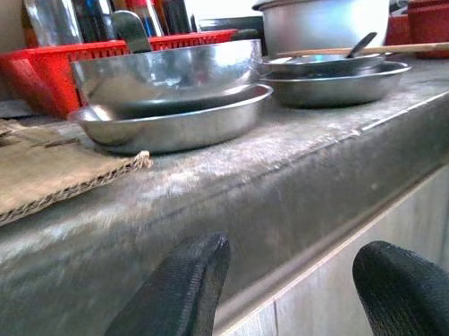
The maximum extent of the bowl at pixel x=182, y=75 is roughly 13 cm.
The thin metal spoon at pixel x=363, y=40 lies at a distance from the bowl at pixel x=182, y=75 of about 23 cm.
